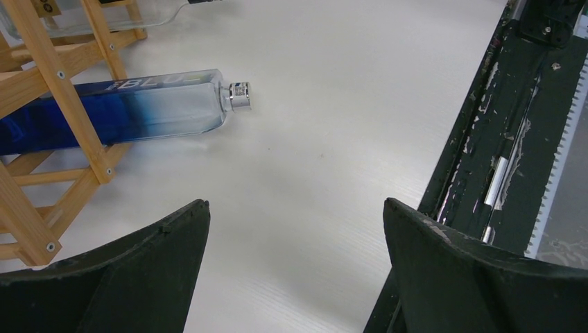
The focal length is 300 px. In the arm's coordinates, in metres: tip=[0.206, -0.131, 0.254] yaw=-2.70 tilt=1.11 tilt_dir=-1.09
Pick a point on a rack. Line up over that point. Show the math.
Rack: pixel (64, 55)
Where the gripper would land: (308, 223)
Gap right in the image ≈ -0.234 m
Gap up in the image ≈ 0.157 m
Image right, in the arm's axes = (cos(yaw), sin(yaw)) = (cos(-2.70), sin(-2.70)) = (-0.904, -0.427)
Image up, in the arm's axes = (-sin(yaw), cos(yaw)) = (0.427, -0.904)
Move = gap right × image right + gap up × image up = -0.234 × (-0.904, -0.427) + 0.157 × (0.427, -0.904) = (0.279, -0.042) m
New position = tip + move = (0.206, -0.131) + (0.279, -0.042) = (0.485, -0.173) m
Distance to move = √(0.279² + (-0.042)²) = 0.282 m
Lined up to begin with (within 0.02 m)? 0.282 ≥ 0.02, so no
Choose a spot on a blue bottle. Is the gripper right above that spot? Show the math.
Blue bottle: pixel (178, 104)
Where the gripper would land: (308, 223)
Gap right in the image ≈ -0.139 m
Gap up in the image ≈ 0.125 m
Image right, in the arm's axes = (cos(yaw), sin(yaw)) = (cos(-2.70), sin(-2.70)) = (-0.904, -0.427)
Image up, in the arm's axes = (-sin(yaw), cos(yaw)) = (0.427, -0.904)
Move = gap right × image right + gap up × image up = -0.139 × (-0.904, -0.427) + 0.125 × (0.427, -0.904) = (0.179, -0.054) m
New position = tip + move = (0.206, -0.131) + (0.179, -0.054) = (0.385, -0.185) m
Distance to move = √(0.179² + (-0.054)²) = 0.187 m
Lined up (within 0.02 m)? 0.187 ≥ 0.02, so no
